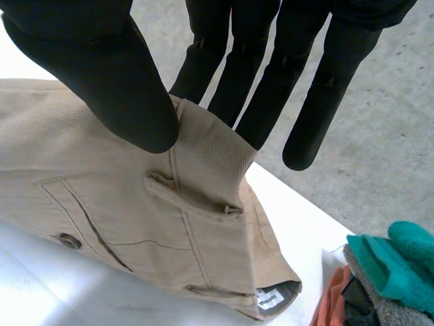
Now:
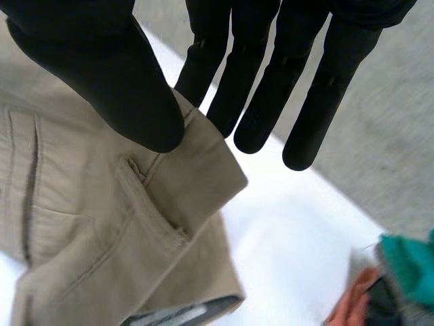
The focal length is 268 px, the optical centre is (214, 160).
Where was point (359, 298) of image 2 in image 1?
[336, 300]
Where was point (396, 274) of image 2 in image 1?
[367, 273]
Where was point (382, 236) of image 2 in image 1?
[349, 236]
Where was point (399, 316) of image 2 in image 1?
[375, 313]
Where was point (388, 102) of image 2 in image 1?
[338, 112]
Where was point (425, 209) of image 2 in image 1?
[380, 205]
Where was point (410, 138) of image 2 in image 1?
[360, 142]
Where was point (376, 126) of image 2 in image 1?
[330, 134]
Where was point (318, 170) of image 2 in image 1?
[282, 179]
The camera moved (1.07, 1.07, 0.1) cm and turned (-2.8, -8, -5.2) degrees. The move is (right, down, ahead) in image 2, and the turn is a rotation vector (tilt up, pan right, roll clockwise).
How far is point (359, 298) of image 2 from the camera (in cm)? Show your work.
Match in image 1: (336, 300)
Lens distortion: small
With the camera's turn undone = (336, 300) rotated by (2.8, 8, 5.2) degrees = (367, 306)
Disparity in x = 367 - 359 = 8 px, too small to triangulate
Estimated depth: about 33.8 cm
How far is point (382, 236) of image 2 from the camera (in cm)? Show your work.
Match in image 1: (349, 236)
Lens distortion: small
With the camera's turn undone = (349, 236) rotated by (2.8, 8, 5.2) degrees = (390, 242)
Disparity in x = 390 - 382 = 8 px, too small to triangulate
Estimated depth: about 37.2 cm
